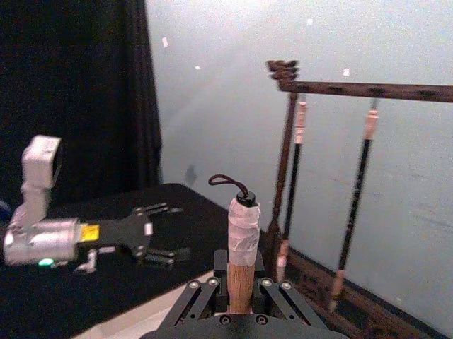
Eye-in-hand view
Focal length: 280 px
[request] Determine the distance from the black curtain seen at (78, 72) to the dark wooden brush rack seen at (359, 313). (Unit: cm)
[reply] 94.6 cm
